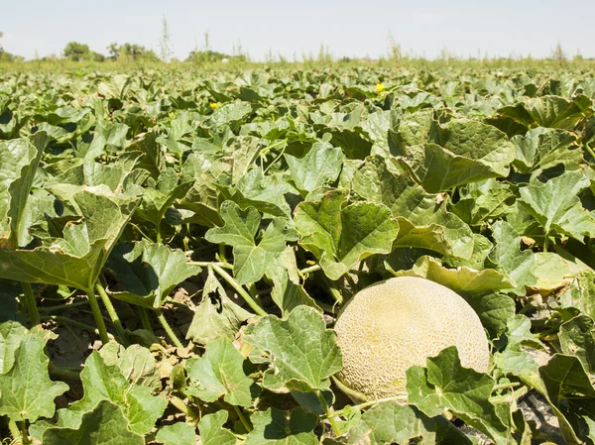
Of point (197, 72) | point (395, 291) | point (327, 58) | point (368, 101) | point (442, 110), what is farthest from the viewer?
point (327, 58)

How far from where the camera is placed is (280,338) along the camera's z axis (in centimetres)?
136

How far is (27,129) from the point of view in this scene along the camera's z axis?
3295 millimetres

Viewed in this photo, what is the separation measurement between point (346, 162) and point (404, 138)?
29 centimetres

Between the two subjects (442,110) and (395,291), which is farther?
(442,110)

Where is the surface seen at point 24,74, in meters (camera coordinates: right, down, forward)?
(-5.49, -2.97, 11.12)

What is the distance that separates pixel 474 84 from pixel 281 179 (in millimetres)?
4477

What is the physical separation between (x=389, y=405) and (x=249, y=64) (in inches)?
602

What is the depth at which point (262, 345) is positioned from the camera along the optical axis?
4.39ft

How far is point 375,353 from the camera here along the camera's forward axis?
1.44 m

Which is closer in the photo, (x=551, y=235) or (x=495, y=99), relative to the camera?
(x=551, y=235)

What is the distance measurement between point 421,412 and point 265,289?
99 centimetres

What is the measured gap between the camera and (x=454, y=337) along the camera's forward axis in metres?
1.45

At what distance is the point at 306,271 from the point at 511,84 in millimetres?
4513

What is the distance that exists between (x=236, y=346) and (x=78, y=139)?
5.44 ft

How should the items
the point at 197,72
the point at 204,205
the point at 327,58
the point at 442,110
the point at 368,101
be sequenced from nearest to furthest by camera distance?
1. the point at 204,205
2. the point at 442,110
3. the point at 368,101
4. the point at 197,72
5. the point at 327,58

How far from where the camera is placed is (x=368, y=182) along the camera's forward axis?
1838 mm

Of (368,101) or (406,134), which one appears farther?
(368,101)

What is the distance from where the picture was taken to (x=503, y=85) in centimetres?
512

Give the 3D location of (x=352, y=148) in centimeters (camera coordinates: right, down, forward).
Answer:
(27, -37, 273)

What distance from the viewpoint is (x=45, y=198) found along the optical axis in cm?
195

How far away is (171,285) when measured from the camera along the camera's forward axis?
1.76m

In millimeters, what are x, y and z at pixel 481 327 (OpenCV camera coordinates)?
(515, 295, 1551)
